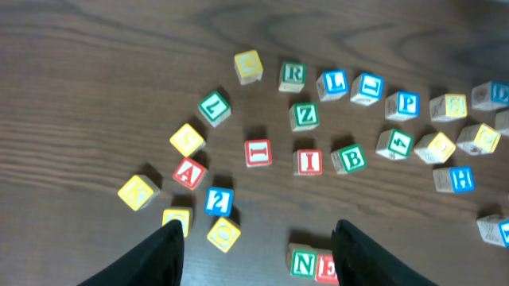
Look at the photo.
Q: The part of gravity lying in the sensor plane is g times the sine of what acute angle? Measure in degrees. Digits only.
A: 9
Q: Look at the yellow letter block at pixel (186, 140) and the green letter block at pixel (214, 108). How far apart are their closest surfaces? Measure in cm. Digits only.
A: 2.0
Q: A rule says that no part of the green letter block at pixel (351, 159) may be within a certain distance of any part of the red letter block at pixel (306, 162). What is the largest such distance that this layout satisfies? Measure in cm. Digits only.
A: 2.1
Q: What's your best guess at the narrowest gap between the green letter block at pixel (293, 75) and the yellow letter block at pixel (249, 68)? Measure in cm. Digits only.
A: 2.3
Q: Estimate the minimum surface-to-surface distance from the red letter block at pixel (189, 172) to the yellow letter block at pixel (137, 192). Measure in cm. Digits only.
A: 2.6
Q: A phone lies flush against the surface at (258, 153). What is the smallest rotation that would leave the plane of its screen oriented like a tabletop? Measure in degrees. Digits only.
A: 1
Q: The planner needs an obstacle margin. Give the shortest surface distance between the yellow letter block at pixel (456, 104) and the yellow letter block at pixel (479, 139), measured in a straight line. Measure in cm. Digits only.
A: 1.8
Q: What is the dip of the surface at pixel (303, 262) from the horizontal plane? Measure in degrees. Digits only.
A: 1
